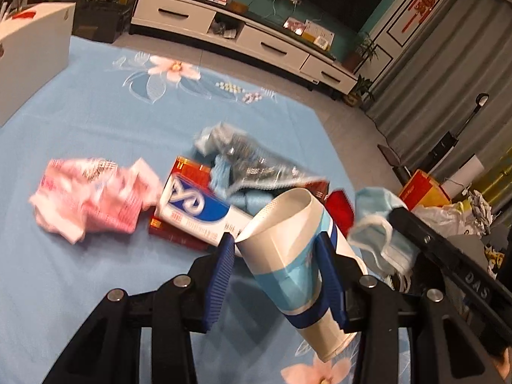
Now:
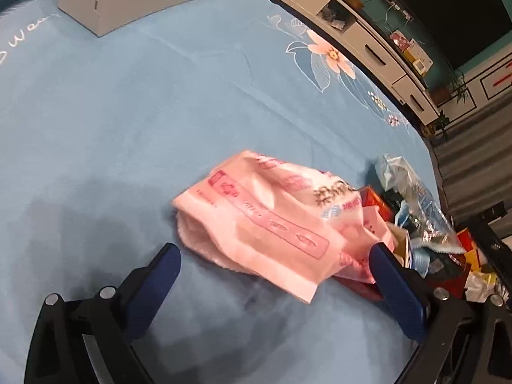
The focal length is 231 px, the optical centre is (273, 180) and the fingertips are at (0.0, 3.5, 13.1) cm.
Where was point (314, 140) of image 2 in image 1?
[136, 141]
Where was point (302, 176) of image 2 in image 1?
[75, 166]
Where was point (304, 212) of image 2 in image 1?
[80, 189]
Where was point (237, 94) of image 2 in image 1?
[75, 131]
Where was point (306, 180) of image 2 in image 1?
[77, 168]
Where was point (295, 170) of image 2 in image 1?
[71, 160]
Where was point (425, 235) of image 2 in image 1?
[245, 177]
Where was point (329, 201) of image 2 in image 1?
[96, 178]
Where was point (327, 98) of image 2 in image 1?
[158, 106]
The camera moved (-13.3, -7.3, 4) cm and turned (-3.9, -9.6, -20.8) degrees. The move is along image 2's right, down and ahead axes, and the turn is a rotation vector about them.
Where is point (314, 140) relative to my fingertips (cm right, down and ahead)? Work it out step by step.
In image 1: (136, 141)
Lens distortion: too large to triangulate
Estimated depth: about 21.7 cm
Right of the camera = (x - centre x) * depth / focal length = (314 - 273) * 21.7 / 231 = 3.9 cm
Down from the camera = (y - centre y) * depth / focal length = (140 - 180) * 21.7 / 231 = -3.8 cm
From the fingertips = (right, down, depth) - fingertips = (3.9, -3.8, 21.7) - (0.0, 3.5, 13.1) = (3.9, -7.3, 8.6) cm
Between the fingers? no
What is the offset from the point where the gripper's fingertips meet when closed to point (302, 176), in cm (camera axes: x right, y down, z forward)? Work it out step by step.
In image 1: (75, 166)
Lens distortion: too large to triangulate
Estimated depth: about 11.3 cm
Right of the camera = (x - centre x) * depth / focal length = (302 - 273) * 11.3 / 231 = 1.4 cm
Down from the camera = (y - centre y) * depth / focal length = (176 - 180) * 11.3 / 231 = -0.2 cm
From the fingertips = (right, down, depth) - fingertips = (1.4, -0.2, 11.3) - (0.0, 3.5, 13.1) = (1.4, -3.7, -1.8) cm
Between the fingers? no
